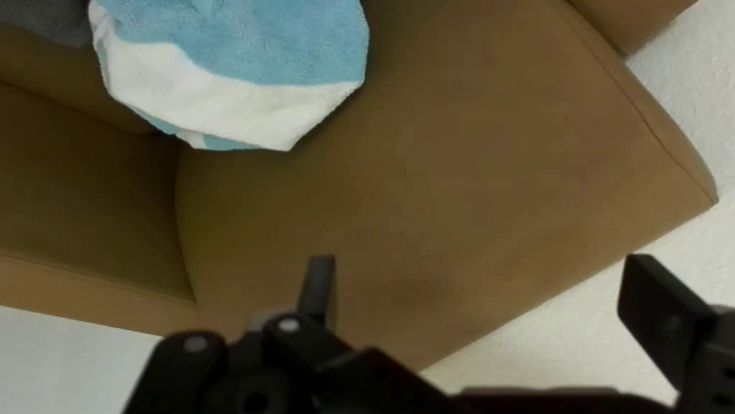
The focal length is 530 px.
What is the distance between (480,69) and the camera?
16.68 inches

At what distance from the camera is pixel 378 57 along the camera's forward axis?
483 millimetres

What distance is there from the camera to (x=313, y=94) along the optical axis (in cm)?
45.0

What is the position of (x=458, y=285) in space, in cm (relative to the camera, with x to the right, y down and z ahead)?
(7.7, 6.7, 44.1)

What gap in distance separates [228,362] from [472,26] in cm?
38.6

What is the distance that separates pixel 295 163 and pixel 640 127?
309 mm

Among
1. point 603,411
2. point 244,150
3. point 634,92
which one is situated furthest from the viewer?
point 244,150

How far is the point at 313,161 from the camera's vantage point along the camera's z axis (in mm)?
514

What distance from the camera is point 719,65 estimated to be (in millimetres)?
467

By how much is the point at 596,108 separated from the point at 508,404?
0.336 metres

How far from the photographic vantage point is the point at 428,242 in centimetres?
44.2

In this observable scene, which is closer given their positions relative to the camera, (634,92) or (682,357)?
(682,357)

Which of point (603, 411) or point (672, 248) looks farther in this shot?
point (672, 248)

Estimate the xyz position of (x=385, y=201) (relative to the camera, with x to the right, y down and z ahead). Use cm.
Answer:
(1.6, -0.5, 46.3)

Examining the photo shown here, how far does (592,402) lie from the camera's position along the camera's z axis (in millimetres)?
92

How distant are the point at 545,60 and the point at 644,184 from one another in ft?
0.389

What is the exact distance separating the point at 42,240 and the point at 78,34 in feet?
0.664

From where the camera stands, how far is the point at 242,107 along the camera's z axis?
0.435 metres

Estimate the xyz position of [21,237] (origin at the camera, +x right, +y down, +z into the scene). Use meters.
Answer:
(-0.316, 0.028, 0.492)

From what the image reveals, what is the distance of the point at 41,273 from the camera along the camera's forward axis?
0.493 m

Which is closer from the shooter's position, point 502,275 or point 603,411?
point 603,411

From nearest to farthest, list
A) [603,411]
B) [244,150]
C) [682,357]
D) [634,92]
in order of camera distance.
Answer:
1. [603,411]
2. [682,357]
3. [634,92]
4. [244,150]

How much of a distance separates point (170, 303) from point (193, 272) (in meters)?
0.045
